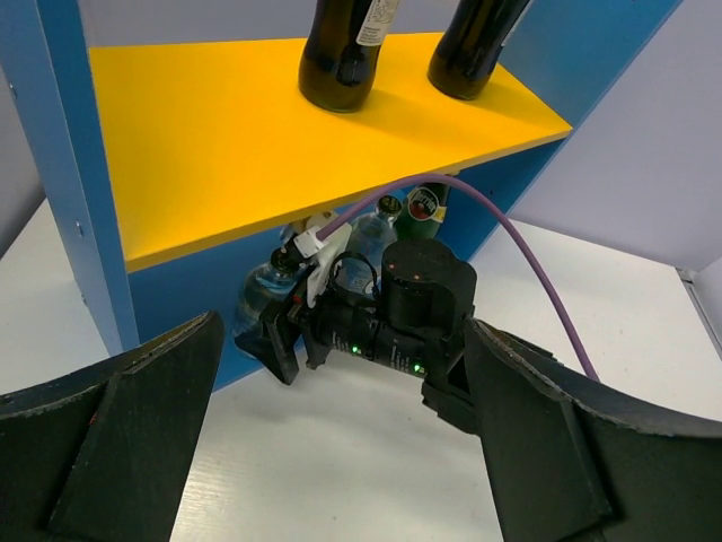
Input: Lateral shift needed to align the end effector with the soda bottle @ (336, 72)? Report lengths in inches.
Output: Left: 0.6 in
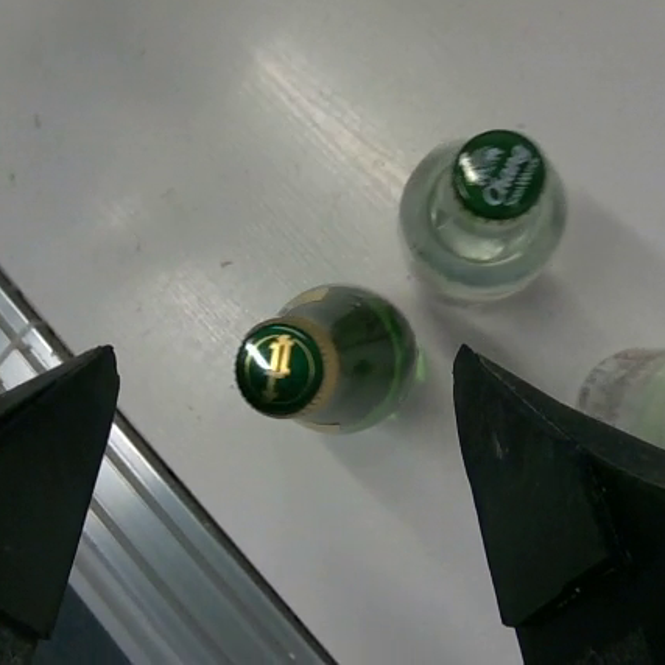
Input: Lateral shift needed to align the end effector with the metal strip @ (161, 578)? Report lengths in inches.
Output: Left: 3.1 in
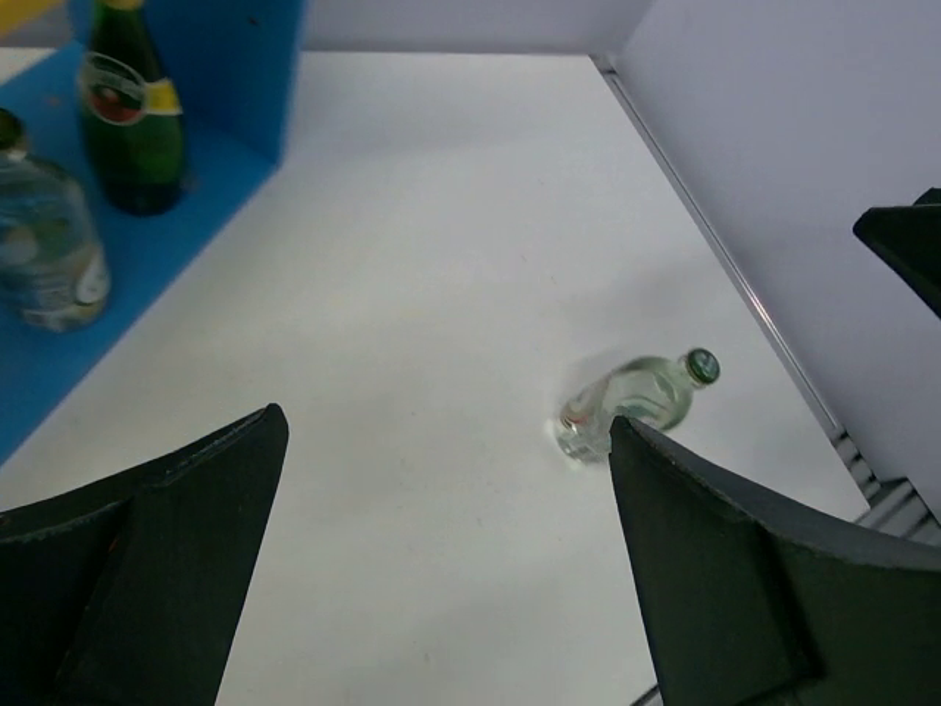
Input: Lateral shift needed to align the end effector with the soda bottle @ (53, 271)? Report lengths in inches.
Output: Left: 9.4 in
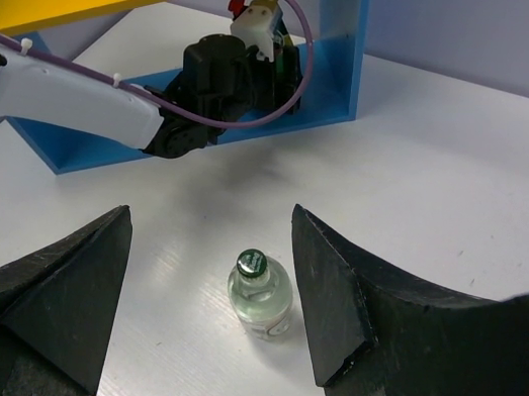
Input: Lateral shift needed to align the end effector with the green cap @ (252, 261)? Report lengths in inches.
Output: Right: 1.2 in
